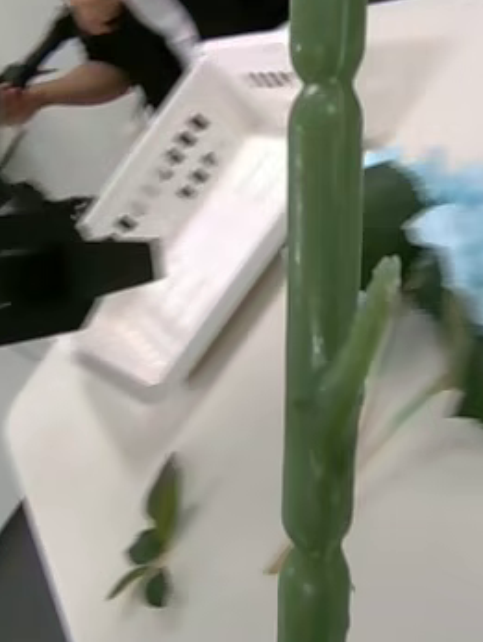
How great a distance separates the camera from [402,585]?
1.349ft

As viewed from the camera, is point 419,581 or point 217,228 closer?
point 419,581

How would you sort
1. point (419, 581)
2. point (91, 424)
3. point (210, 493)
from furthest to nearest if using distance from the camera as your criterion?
point (91, 424) > point (210, 493) > point (419, 581)

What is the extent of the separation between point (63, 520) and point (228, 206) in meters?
0.396

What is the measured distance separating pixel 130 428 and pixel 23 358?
1.970 m

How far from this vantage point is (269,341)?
65.2 cm

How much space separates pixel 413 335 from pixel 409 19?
43.6 cm

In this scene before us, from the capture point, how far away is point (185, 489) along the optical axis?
62.6cm

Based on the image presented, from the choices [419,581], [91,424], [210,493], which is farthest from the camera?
[91,424]

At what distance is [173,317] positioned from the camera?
808 millimetres

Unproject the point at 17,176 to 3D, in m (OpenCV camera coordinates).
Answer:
(-0.722, -0.466, 2.383)

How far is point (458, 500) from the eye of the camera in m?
0.414

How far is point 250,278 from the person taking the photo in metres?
0.687

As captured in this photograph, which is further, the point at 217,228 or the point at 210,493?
the point at 217,228

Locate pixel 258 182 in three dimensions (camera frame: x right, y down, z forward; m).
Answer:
(0.019, -0.158, 0.833)

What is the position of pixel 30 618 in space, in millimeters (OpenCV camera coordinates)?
(-663, 939, 2288)

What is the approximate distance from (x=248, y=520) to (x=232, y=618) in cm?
7.2

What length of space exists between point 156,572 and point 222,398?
0.162 metres

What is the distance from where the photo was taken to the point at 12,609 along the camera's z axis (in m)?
2.398

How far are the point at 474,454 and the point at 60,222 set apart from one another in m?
0.266

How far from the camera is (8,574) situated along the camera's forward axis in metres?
2.558

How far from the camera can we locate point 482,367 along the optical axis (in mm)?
339
